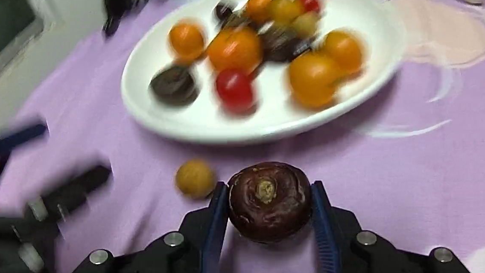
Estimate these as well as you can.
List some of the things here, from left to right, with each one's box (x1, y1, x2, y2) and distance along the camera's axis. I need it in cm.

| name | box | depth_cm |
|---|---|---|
| orange fruit | [169, 19, 205, 63] | 22.7 |
| small yellow-brown fruit | [175, 159, 216, 200] | 14.6 |
| orange fruit | [206, 26, 263, 73] | 19.7 |
| red fruit | [215, 68, 255, 114] | 17.2 |
| orange fruit | [288, 52, 343, 109] | 15.8 |
| small yellow-brown fruit | [291, 12, 320, 40] | 22.9 |
| orange fruit | [320, 29, 364, 76] | 17.7 |

